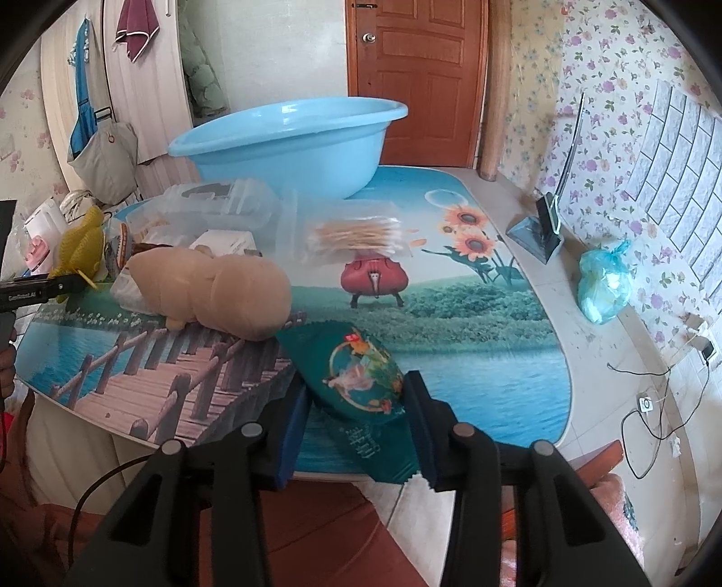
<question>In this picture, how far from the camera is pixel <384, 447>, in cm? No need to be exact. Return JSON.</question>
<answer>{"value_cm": 10}</answer>
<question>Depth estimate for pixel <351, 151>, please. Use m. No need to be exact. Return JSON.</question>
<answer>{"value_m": 0.20}</answer>
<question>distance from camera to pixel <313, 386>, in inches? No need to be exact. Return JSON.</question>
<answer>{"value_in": 4}</answer>
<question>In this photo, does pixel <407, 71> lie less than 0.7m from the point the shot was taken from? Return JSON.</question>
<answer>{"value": false}</answer>
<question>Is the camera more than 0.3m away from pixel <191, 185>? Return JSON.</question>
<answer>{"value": false}</answer>
